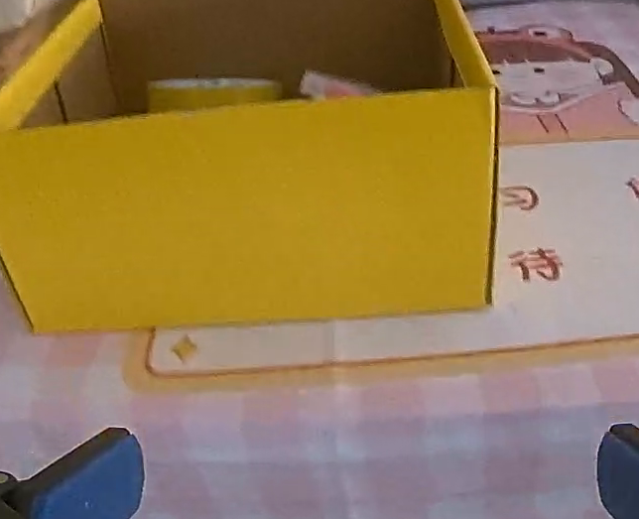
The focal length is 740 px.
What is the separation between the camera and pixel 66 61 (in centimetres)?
41.3

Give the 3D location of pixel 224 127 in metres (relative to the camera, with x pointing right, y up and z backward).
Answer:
(-0.038, 0.053, -0.292)

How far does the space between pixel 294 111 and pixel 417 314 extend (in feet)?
0.40

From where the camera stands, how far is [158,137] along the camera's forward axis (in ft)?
0.97

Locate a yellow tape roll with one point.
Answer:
(212, 92)

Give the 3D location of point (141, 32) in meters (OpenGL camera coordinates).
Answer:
(-0.123, 0.154, -0.479)

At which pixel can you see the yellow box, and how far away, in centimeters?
(252, 206), 31.6 centimeters

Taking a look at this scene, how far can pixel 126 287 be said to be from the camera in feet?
1.14

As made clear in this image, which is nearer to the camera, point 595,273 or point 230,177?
point 230,177

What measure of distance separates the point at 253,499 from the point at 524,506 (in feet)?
0.43

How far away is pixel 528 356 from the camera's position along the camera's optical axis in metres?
0.33

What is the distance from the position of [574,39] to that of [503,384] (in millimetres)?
421

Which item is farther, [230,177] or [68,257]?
[68,257]

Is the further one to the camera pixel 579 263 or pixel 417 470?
pixel 579 263

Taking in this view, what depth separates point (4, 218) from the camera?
0.32 metres

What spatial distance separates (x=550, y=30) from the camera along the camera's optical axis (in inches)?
25.11

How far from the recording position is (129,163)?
0.30 meters

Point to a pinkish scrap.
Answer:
(336,84)

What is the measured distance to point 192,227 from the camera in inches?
12.73

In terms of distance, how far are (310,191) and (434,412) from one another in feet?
0.35
